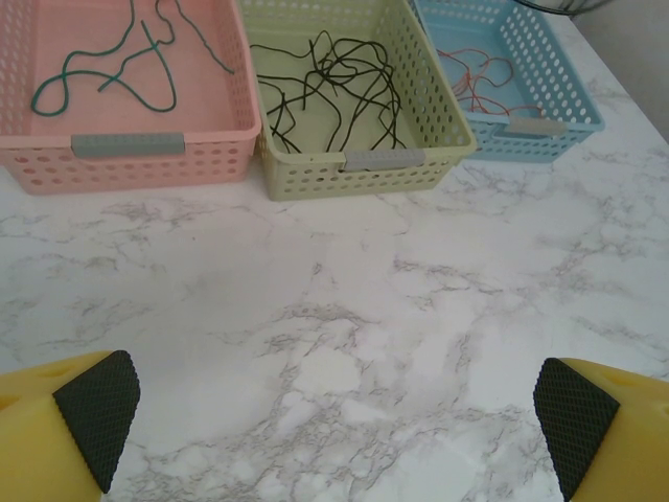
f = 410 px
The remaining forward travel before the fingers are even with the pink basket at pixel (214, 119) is 38.2 cm.
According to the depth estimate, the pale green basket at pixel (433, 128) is 46.7 cm from the camera.
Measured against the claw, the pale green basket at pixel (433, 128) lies right.
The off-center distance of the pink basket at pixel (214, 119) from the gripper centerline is 13.6 cm to the left.
